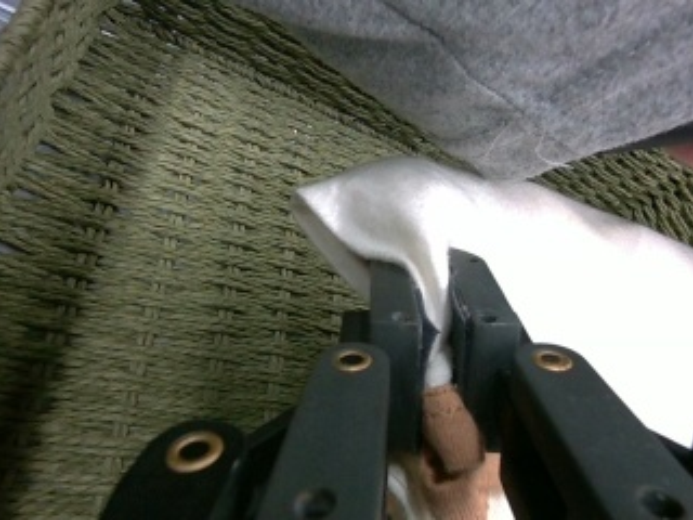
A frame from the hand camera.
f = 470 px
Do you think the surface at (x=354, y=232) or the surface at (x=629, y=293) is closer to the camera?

the surface at (x=354, y=232)

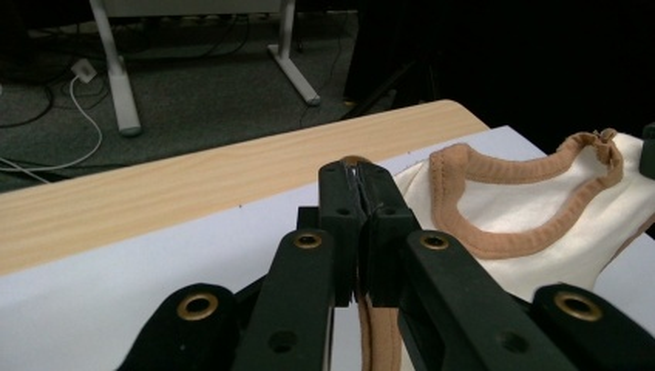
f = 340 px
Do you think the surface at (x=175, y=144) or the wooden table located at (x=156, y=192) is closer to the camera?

the wooden table located at (x=156, y=192)

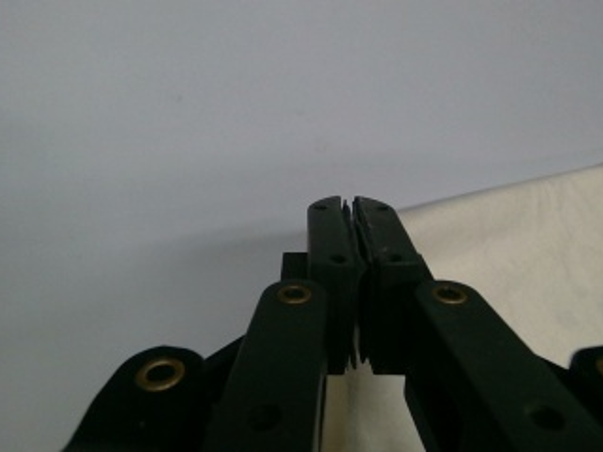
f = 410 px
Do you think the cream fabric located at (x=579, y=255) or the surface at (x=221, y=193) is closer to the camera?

the surface at (x=221, y=193)

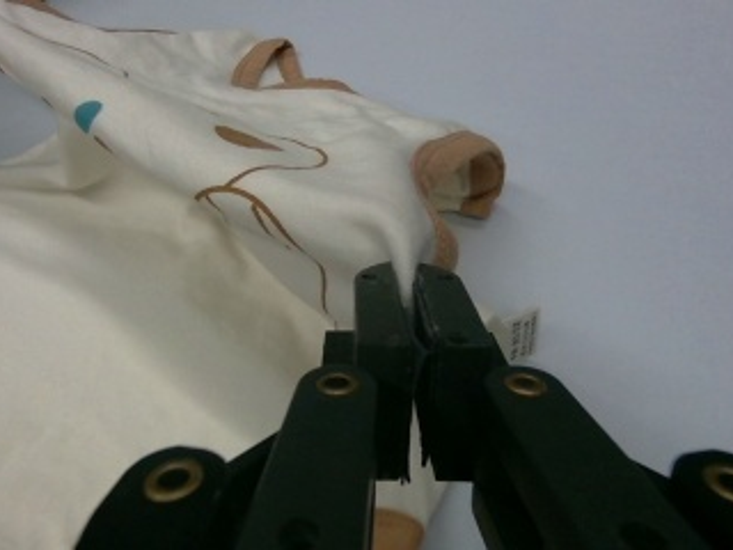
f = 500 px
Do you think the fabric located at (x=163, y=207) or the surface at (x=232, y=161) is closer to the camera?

the surface at (x=232, y=161)

